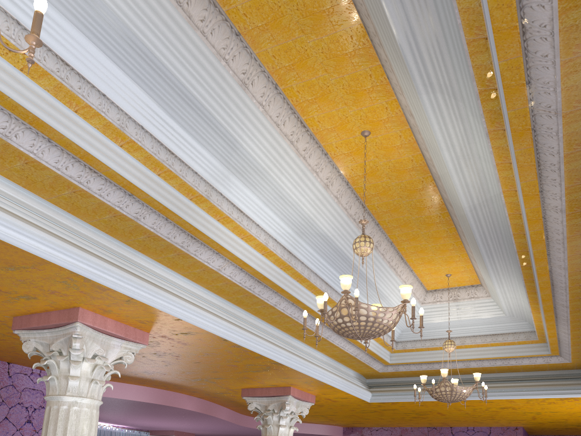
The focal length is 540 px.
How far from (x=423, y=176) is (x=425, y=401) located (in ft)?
18.1

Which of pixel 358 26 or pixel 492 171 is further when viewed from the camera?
pixel 492 171

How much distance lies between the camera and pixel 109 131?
4.37m

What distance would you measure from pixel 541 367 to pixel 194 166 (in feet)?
24.4

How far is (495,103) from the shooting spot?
3882 millimetres

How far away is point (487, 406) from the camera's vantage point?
10.3 meters

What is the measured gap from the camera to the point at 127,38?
13.3ft

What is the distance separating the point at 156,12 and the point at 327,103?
1760 mm

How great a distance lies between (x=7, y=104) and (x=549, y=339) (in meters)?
7.62

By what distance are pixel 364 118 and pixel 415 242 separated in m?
2.81

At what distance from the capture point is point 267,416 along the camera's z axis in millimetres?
9248

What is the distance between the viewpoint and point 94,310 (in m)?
5.59

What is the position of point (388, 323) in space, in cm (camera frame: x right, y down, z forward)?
(85, 89, 462)

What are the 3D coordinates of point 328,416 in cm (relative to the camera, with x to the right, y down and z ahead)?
(99, 493, 1299)

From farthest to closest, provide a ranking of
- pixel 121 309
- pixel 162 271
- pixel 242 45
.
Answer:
pixel 162 271
pixel 121 309
pixel 242 45

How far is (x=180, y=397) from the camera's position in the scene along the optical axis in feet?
34.3

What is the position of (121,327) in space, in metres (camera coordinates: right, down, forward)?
(-1.89, 1.19, 5.94)

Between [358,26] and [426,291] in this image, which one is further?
[426,291]

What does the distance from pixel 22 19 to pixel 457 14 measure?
8.50 ft

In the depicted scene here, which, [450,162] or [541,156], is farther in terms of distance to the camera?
[450,162]

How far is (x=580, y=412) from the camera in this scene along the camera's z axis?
10432mm

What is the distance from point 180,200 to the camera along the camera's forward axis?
511cm

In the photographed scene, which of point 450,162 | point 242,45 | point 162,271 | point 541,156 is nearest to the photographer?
point 541,156
